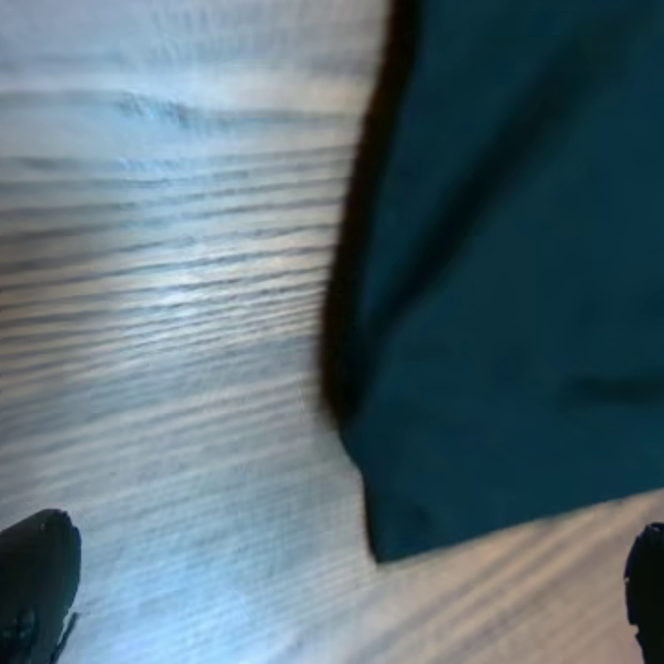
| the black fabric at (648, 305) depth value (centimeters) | 22.6 |
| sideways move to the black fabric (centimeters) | right: 11.1 |
